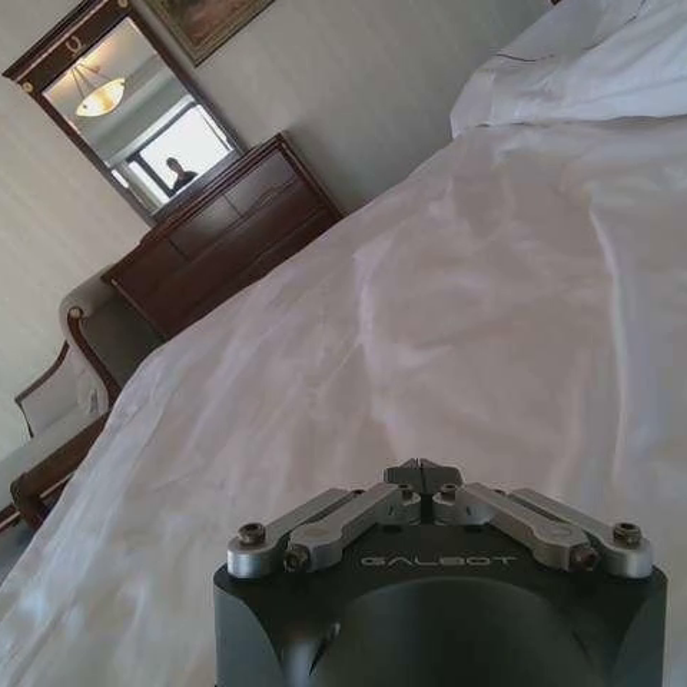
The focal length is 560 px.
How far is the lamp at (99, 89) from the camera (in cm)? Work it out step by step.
True size ≈ 22.5 cm
Edges: (78, 89), (123, 89)
Size in pixels = 123 − 78 = 45 px
Depth = focal length × true size / size in pixels = 560 × 22.5 / 45 = 280.0 cm
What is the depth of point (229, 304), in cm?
130.8
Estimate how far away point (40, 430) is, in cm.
340.2
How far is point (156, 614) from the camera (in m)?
0.46
